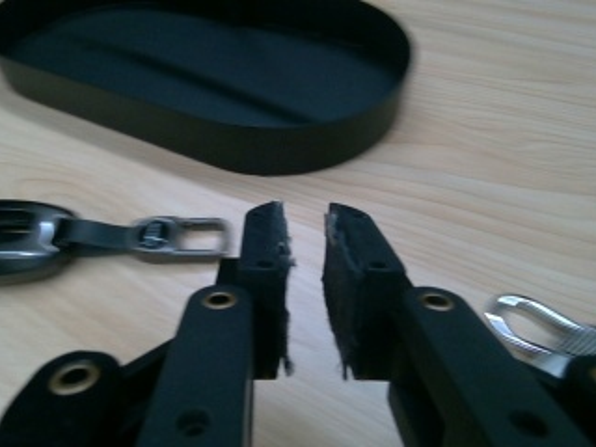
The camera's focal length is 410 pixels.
Say the depth of the surface at [153, 377].
[A] 1.7in
[B] 1.1in
[C] 2.6in
Answer: C
Estimate the real-world distance between the surface at [554, 58] and the surface at [311, 319].
[A] 10.0in
[B] 17.9in
[C] 5.6in
[D] 31.8in
Answer: A
Identify whichever of the surface at [304, 259] and the surface at [554, 58] lies farther from the camera.
[A] the surface at [304, 259]
[B] the surface at [554, 58]
Answer: B
What's the range from the camera to the surface at [306, 105]?
[A] 4.0in
[B] 14.7in
[C] 9.5in
[D] 6.2in
Answer: C
the surface at [36, 311] further than 5in from cam
[A] No
[B] Yes
Answer: B
How much is the distance from the surface at [304, 259] to the surface at [36, 311]?
[A] 7.6in
[B] 4.3in
[C] 1.4in
[D] 2.5in
Answer: B
Give me the range from the camera to the surface at [13, 133].
[A] 8.9in
[B] 14.2in
Answer: A
